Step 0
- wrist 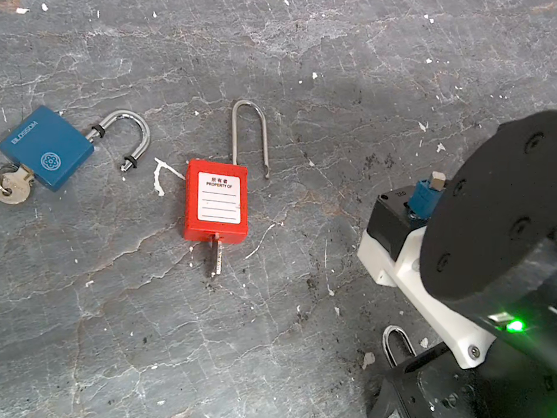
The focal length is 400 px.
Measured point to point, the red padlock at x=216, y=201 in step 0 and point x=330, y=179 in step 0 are 104 mm apart.
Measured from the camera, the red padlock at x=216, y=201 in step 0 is 248 mm away.
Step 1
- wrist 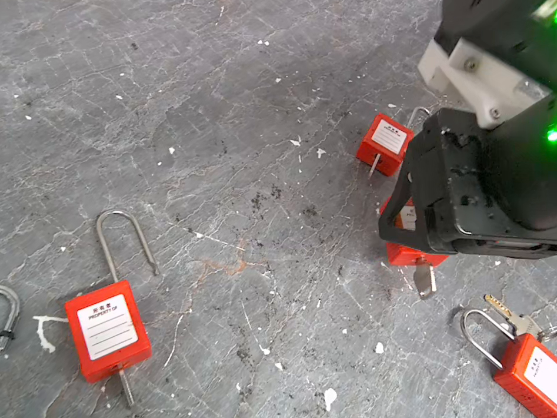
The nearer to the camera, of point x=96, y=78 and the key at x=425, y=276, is the key at x=425, y=276.
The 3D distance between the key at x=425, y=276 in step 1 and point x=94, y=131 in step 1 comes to 282 mm.
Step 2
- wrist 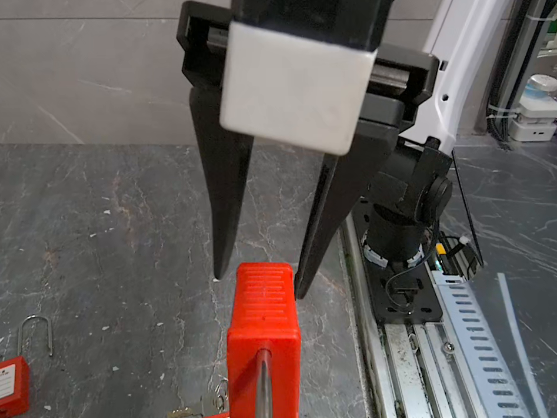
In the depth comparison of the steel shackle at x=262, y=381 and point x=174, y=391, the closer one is the steel shackle at x=262, y=381.
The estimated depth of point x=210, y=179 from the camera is 161 mm.
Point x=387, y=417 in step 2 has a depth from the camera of 339 mm.
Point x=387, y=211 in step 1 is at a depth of 286 mm.
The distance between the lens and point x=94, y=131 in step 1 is 323 mm.
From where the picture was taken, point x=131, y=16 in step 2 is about 655 mm away.
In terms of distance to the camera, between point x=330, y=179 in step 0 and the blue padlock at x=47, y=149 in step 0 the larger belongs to point x=330, y=179 in step 0.
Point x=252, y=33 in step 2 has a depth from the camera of 83 mm.
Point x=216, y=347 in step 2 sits 389 mm from the camera.
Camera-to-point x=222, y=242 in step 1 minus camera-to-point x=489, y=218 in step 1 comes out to 96 mm.
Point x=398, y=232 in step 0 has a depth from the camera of 214 mm.
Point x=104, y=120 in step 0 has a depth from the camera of 250 mm.
